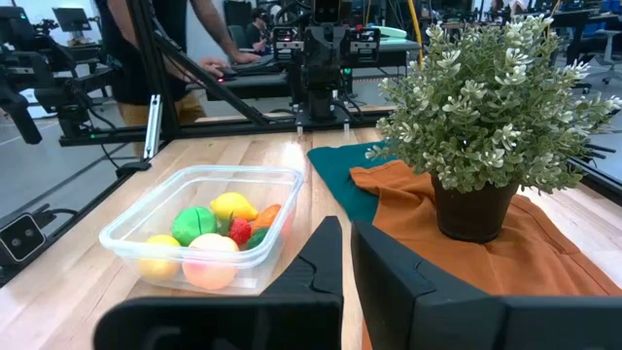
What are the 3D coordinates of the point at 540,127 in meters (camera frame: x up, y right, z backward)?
(0.040, 0.183, -0.245)

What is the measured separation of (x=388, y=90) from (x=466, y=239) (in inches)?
7.19

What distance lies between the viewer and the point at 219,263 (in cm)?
26.8

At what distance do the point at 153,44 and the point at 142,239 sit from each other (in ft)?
1.584

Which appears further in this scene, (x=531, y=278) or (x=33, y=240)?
(x=33, y=240)

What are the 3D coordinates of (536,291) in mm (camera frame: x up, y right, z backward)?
(-99, 201, -273)

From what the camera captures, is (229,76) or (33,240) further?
(229,76)

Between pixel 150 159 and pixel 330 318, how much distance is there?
2.280ft

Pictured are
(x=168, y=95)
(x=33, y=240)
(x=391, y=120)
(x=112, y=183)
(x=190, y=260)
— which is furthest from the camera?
(x=168, y=95)

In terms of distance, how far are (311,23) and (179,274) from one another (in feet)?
1.517

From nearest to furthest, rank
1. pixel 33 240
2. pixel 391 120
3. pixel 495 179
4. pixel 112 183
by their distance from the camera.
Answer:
pixel 495 179
pixel 391 120
pixel 33 240
pixel 112 183

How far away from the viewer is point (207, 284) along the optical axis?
0.297 m

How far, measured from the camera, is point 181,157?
651 mm

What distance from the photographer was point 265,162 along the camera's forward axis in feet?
1.933

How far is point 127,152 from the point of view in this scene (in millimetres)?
763

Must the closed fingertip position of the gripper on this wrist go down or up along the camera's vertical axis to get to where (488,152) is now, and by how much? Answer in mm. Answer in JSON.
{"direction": "up", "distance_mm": 38}

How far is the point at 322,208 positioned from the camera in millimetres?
436

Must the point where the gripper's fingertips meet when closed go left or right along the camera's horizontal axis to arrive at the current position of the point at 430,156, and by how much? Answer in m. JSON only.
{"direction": "right", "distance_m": 0.093}

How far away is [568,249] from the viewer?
1.062ft

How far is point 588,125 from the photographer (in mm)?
246

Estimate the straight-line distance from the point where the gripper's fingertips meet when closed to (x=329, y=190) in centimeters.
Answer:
37.1

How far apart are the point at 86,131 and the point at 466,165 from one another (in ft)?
2.777

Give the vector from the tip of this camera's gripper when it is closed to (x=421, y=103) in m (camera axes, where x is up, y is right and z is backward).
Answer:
(0.080, 0.082, -0.148)

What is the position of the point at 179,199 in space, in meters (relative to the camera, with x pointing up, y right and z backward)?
(-0.029, -0.175, -0.429)

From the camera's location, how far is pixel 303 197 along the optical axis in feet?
1.525

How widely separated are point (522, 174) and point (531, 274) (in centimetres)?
11.5

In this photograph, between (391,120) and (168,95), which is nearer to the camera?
(391,120)
